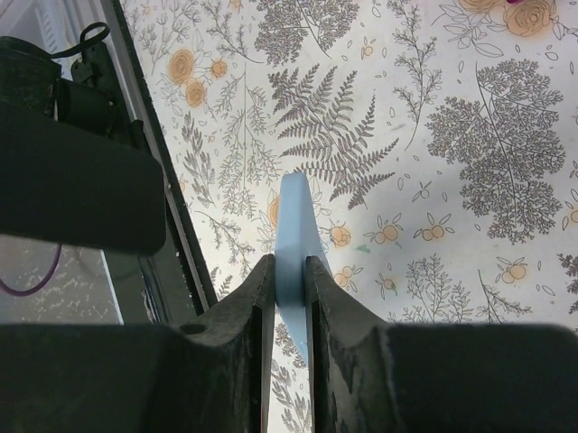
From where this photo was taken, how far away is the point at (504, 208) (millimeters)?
~256 mm
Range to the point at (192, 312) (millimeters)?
~392 mm
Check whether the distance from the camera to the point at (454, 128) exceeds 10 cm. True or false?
True
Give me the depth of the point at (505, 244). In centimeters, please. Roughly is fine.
~26 cm
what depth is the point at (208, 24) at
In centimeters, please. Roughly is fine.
~38 cm
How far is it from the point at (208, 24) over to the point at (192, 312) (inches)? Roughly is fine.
~12 in
